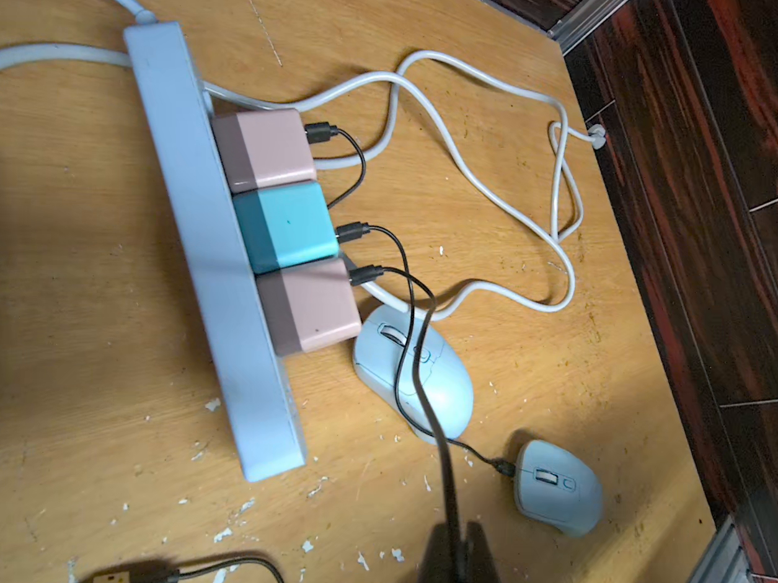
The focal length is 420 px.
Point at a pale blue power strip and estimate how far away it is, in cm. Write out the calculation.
Pixel: (254, 384)
Opposite edges: (150, 24), (279, 473)
Size in the image = sqrt((279 - 150)^2 + (473 - 24)^2) = 467 px
Real size ≈ 21.7 cm
Distance = focal length * real size / size in the image = 420 * 21.7 / 467 = 19.5 cm
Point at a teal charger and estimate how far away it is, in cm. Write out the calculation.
Pixel: (282, 216)
Opposite edges: (243, 236), (329, 214)
Size in the image = sqrt((329 - 243)^2 + (236 - 214)^2) = 89 px
Real size ≈ 4.4 cm
Distance = focal length * real size / size in the image = 420 * 4.4 / 89 = 20.8 cm
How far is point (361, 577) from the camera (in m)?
0.25
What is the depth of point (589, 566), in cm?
38.3
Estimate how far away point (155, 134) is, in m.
0.20
